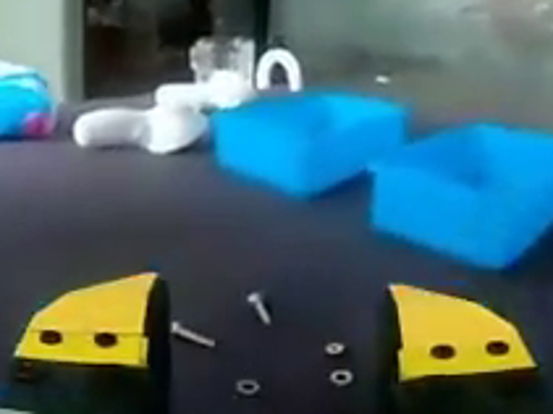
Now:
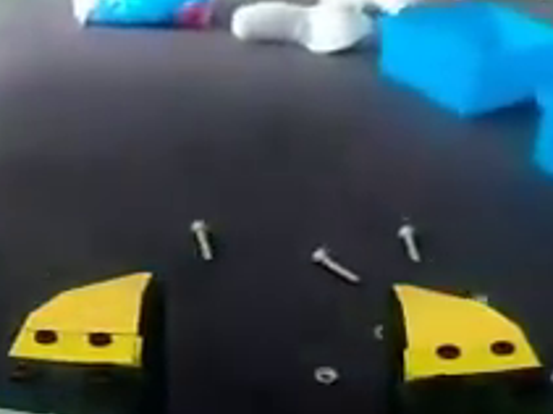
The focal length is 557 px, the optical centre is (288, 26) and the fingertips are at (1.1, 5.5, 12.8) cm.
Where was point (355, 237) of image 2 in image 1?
[207, 308]
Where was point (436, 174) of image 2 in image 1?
[279, 248]
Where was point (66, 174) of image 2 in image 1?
out of view
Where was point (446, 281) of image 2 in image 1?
[298, 337]
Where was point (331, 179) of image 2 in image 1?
[180, 261]
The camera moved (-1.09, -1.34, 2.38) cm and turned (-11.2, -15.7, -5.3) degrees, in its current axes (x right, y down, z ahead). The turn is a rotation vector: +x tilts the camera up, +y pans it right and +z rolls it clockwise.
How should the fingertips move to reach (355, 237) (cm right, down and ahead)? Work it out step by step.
Match in image 1: (207, 308)
Lens distortion: too large to triangulate
Depth ≈ 26.7 cm
Right of the camera ≈ 3.4 cm
Down from the camera ≈ 10.7 cm
Offset = (right, down, depth) - fingertips = (3.4, 10.7, 26.7) - (1.1, 5.5, 12.8) = (2.3, 5.2, 13.9) cm
Is that point where the fingertips would close? no
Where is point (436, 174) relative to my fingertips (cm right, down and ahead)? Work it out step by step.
Match in image 1: (279, 248)
Lens distortion: too large to triangulate
Depth ≈ 33.2 cm
Right of the camera ≈ 9.3 cm
Down from the camera ≈ 9.3 cm
Offset = (right, down, depth) - fingertips = (9.3, 9.3, 33.2) - (1.1, 5.5, 12.8) = (8.2, 3.8, 20.4) cm
Is that point where the fingertips would close? no
